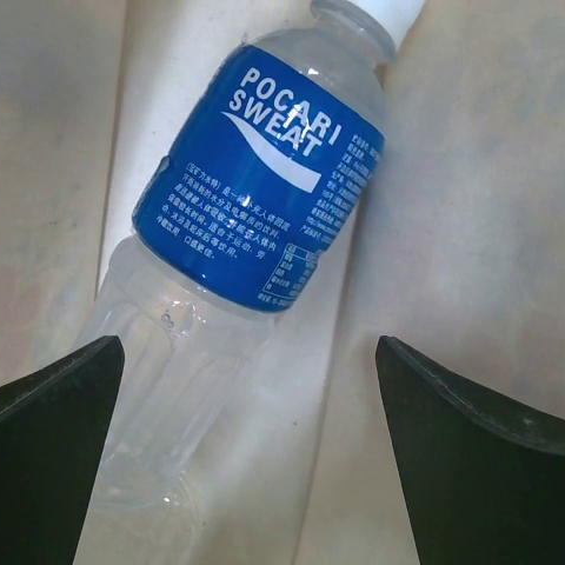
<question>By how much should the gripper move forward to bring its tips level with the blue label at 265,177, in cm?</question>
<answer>roughly 2.4 centimeters</answer>
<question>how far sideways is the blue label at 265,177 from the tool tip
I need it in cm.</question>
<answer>right by 0.6 centimeters</answer>
